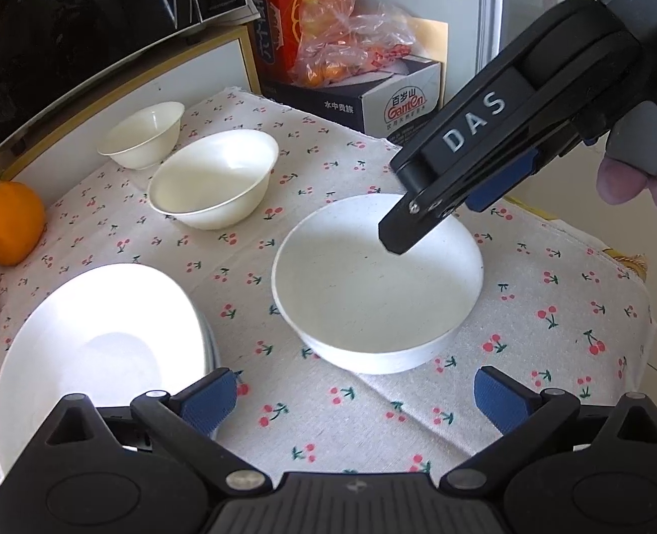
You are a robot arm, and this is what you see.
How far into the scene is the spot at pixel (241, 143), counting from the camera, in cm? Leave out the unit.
32.1
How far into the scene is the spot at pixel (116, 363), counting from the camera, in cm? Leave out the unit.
20.4
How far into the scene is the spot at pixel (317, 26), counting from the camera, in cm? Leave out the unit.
60.7
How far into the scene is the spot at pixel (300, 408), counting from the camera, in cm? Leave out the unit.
19.5
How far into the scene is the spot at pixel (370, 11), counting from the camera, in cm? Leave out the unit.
58.4
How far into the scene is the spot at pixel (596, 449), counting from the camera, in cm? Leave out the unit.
5.5
